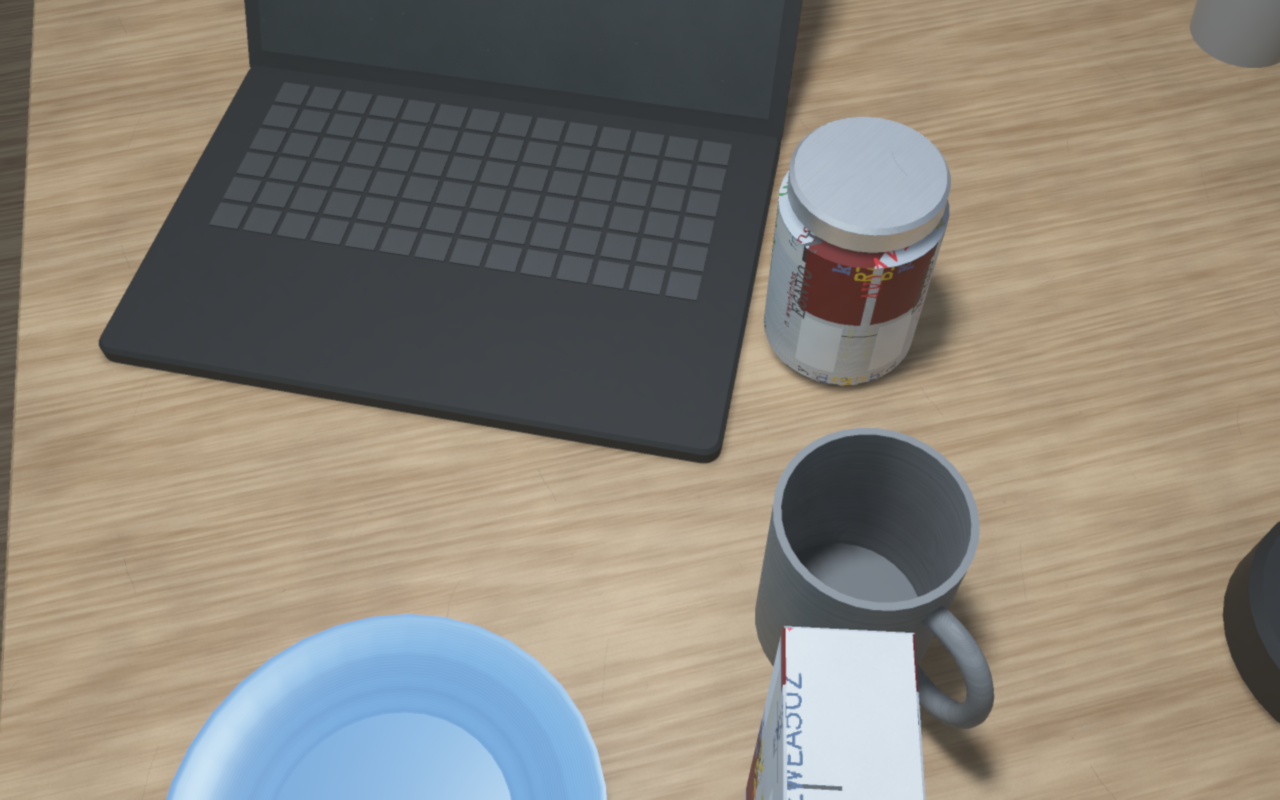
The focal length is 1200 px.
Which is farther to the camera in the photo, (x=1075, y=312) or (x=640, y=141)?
(x=640, y=141)

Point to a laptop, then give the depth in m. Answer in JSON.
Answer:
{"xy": [482, 214], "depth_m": 0.637}

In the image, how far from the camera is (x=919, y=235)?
0.50 metres

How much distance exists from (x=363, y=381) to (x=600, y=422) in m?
0.12

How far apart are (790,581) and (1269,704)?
0.713 ft

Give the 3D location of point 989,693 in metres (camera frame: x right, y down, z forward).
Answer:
(0.126, 0.106, 0.431)

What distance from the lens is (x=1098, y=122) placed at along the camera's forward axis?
0.69m

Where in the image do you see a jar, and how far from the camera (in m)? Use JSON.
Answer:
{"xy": [854, 248], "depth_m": 0.504}

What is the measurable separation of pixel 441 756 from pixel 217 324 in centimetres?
25.2

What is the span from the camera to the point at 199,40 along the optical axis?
735 mm

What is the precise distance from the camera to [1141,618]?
522 millimetres

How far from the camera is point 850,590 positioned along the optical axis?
1.728 ft

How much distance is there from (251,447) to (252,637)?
0.10 metres

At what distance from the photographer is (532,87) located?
0.68 meters

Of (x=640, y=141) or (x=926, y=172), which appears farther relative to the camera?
(x=640, y=141)

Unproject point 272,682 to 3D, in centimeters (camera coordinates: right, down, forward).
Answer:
(-15.2, 11.7, 49.4)

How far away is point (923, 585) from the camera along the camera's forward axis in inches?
20.22

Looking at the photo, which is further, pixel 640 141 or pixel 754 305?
pixel 640 141

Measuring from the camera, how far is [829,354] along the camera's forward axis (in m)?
0.56
